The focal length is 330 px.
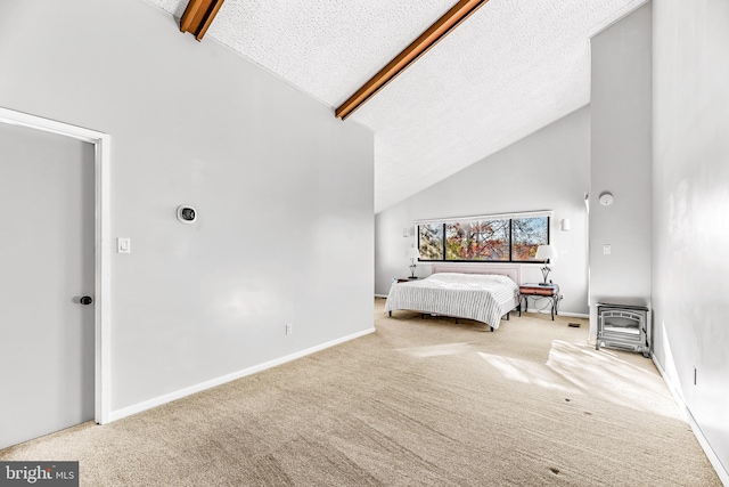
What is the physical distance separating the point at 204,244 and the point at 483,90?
418 centimetres

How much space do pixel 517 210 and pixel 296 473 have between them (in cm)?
627

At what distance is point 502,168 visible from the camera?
6.82 meters

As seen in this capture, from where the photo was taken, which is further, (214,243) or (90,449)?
(214,243)

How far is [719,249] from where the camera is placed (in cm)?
177

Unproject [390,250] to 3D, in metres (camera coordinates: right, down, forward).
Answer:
(0.67, 0.18, 8.58)

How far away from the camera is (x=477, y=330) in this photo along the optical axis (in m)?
4.91

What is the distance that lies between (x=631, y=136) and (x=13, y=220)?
5982 millimetres

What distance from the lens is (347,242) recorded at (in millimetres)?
4473

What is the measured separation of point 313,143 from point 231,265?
70.2 inches

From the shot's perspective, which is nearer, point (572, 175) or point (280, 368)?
point (280, 368)

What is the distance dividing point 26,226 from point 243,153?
1658 millimetres

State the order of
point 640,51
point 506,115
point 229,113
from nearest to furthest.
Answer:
point 229,113
point 640,51
point 506,115

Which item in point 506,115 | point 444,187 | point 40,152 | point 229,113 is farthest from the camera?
point 444,187

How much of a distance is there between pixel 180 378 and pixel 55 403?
2.47 feet

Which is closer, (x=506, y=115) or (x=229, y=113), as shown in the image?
(x=229, y=113)

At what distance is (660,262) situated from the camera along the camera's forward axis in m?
3.38

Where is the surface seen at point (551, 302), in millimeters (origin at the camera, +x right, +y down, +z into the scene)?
(3446, 1089, 5996)

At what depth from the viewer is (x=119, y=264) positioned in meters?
2.38

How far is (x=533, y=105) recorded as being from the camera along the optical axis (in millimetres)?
5438

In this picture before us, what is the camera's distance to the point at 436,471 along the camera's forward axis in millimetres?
1762

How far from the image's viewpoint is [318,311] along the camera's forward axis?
13.1 feet

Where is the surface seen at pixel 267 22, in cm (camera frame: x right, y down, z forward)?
(-86, -194, 287)
